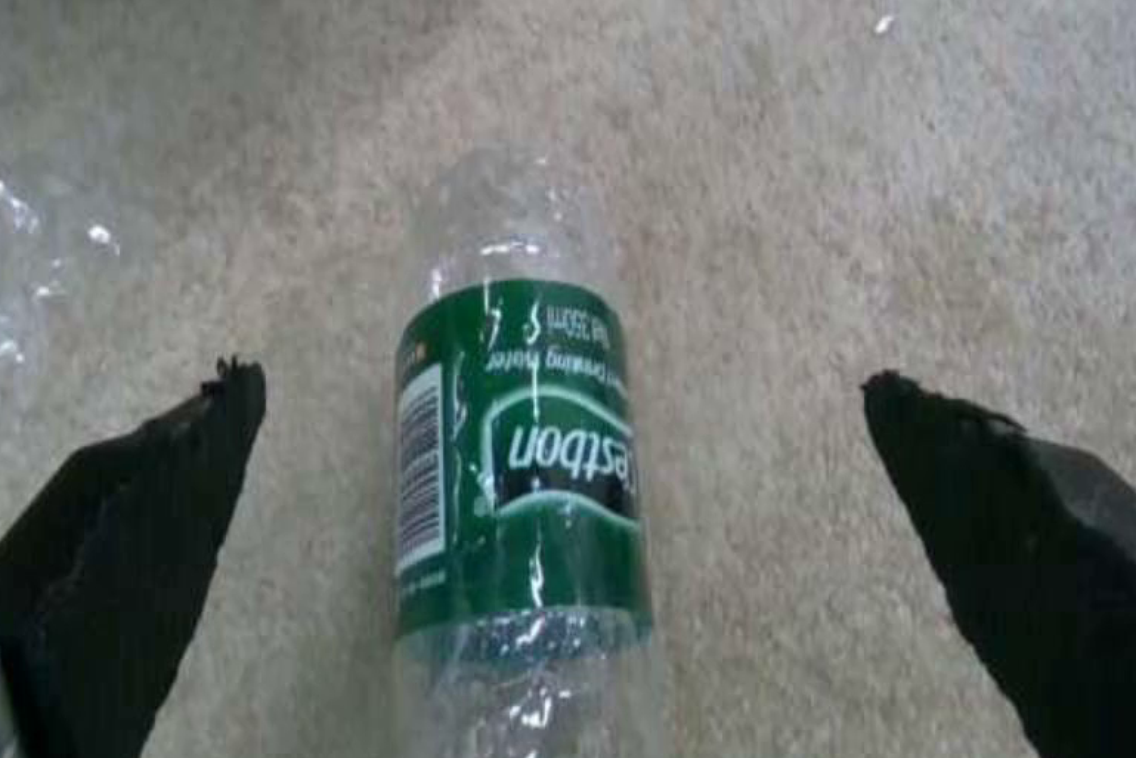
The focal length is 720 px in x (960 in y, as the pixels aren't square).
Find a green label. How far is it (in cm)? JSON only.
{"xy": [517, 448], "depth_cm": 14.1}
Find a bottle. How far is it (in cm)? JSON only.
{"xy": [526, 662], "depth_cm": 13.3}
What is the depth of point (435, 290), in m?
0.159
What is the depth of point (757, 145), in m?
0.262
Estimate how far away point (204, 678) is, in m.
0.179
